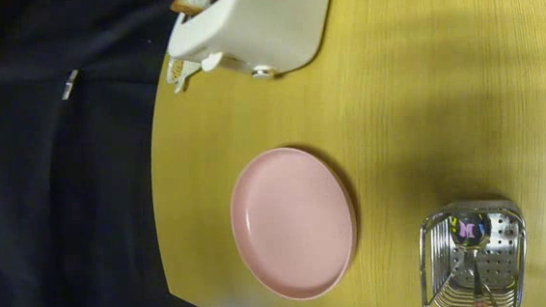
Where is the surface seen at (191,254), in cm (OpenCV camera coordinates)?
(-17.6, 20.9, 59.7)

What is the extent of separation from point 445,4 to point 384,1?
0.08 metres

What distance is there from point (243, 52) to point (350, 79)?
0.13 meters

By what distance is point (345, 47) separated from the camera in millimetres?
382

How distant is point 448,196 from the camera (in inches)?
10.48

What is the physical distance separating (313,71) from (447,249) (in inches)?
11.90

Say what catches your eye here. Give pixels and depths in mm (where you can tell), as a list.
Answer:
- white toaster [260,9]
- pink plate [291,221]: 401 mm
- wire cutlery holder [462,265]

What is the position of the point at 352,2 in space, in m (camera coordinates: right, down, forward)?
(0.078, -0.246, 0.391)

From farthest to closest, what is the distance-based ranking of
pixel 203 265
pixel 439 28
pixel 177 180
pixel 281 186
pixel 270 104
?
pixel 177 180
pixel 203 265
pixel 270 104
pixel 281 186
pixel 439 28

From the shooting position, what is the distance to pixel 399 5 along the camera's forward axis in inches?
13.34

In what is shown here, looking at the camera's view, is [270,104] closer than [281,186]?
No

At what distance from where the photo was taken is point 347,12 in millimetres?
393

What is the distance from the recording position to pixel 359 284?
12.94 inches

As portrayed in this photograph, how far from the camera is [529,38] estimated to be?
22.7 centimetres

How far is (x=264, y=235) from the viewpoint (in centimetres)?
43.4

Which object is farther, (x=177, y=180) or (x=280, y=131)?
(x=177, y=180)

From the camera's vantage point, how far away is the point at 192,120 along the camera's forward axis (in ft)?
2.03

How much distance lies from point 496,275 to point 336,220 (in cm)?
19.2
